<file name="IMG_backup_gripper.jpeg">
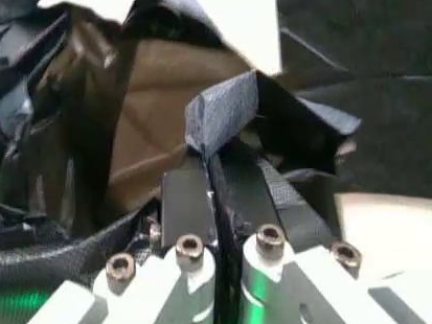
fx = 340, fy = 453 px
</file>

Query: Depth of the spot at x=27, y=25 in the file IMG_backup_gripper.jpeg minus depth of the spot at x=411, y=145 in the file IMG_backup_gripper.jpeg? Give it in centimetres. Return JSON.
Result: {"estimate_cm": -27.9}
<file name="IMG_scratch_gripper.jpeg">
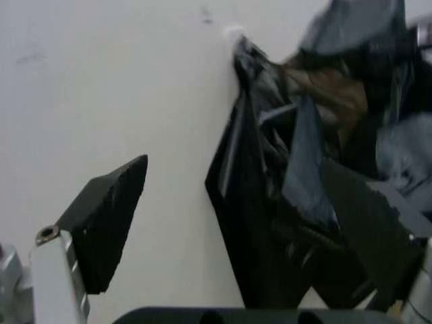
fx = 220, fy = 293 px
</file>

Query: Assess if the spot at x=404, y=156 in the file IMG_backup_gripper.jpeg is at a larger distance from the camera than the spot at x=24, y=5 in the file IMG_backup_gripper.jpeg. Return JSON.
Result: {"estimate": true}
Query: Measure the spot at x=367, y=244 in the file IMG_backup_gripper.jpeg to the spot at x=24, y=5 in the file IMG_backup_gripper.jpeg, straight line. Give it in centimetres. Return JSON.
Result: {"estimate_cm": 49.1}
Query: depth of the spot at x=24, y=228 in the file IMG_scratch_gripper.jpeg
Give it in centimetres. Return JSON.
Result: {"estimate_cm": 27.2}
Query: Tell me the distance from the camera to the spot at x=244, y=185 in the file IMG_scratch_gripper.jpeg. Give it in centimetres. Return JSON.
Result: {"estimate_cm": 36.9}
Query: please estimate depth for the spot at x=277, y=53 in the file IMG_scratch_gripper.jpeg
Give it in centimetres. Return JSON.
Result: {"estimate_cm": 48.0}
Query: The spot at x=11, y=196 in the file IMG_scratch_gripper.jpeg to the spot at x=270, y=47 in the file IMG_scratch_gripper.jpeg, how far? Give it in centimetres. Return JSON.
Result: {"estimate_cm": 48.1}
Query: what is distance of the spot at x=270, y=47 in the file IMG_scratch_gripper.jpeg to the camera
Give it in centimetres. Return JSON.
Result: {"estimate_cm": 47.2}
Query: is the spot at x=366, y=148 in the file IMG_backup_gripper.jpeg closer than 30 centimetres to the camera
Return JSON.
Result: {"estimate": false}
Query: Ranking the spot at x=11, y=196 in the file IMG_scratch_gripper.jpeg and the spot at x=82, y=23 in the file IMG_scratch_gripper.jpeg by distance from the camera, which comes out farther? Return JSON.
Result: {"estimate": "spot at x=82, y=23 in the file IMG_scratch_gripper.jpeg"}
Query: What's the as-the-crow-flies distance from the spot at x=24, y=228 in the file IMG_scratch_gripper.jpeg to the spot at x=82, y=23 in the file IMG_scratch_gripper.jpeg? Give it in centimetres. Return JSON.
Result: {"estimate_cm": 22.6}
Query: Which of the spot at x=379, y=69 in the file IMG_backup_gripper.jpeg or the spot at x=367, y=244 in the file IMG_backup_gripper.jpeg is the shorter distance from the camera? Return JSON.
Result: {"estimate": "spot at x=379, y=69 in the file IMG_backup_gripper.jpeg"}
